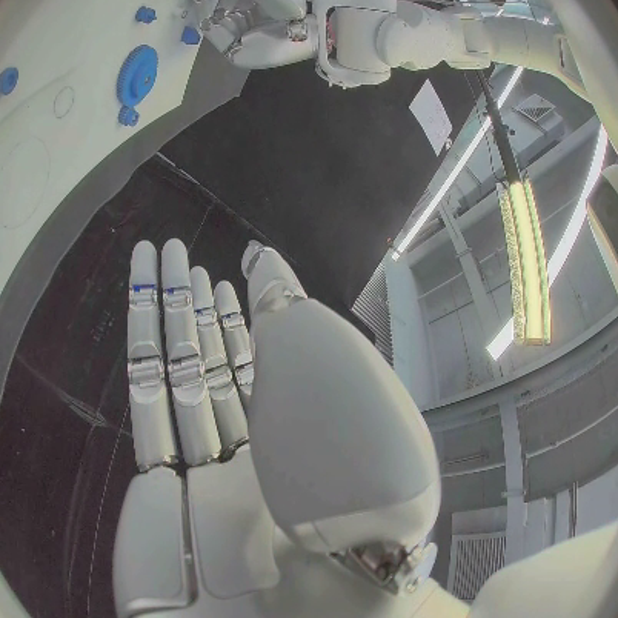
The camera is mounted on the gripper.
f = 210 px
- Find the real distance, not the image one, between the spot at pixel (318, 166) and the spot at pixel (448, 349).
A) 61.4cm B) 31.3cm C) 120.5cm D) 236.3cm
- D
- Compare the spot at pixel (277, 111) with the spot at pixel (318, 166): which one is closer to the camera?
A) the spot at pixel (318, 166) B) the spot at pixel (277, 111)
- B
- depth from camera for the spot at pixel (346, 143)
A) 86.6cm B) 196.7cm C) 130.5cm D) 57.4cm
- A
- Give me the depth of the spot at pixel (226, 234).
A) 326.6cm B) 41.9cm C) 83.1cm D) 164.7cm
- C
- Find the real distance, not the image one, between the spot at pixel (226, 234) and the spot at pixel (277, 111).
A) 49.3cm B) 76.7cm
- A
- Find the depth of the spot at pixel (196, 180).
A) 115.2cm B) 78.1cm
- B
